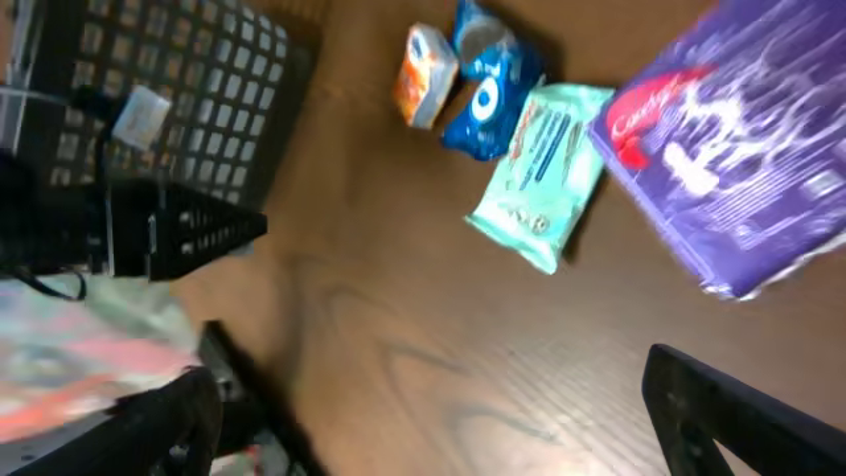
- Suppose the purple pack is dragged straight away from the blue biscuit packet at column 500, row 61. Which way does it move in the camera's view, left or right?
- Right.
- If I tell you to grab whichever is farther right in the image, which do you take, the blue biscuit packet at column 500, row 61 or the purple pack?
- The purple pack.
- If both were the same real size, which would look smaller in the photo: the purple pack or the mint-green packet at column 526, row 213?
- The mint-green packet.
